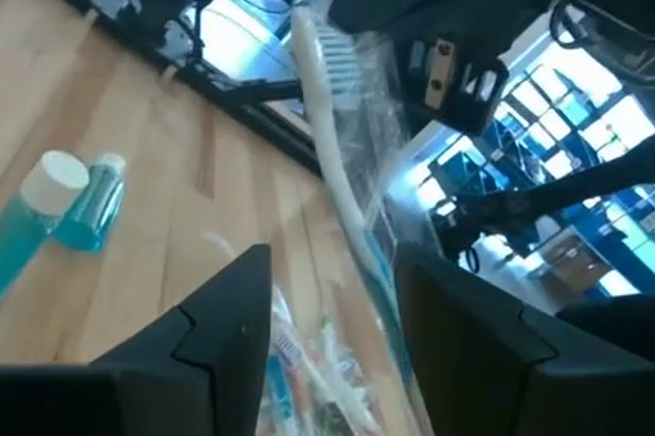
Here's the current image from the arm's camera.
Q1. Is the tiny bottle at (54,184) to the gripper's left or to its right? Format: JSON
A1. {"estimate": "left"}

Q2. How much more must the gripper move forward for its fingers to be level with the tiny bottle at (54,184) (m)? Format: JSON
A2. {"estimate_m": 0.102}

